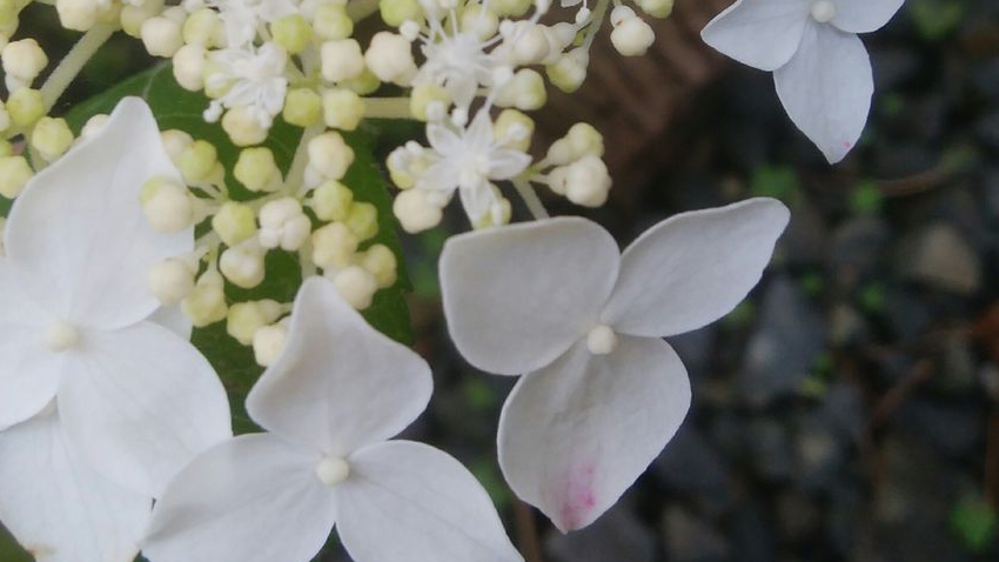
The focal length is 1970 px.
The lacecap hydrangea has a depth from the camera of 19 centimetres.
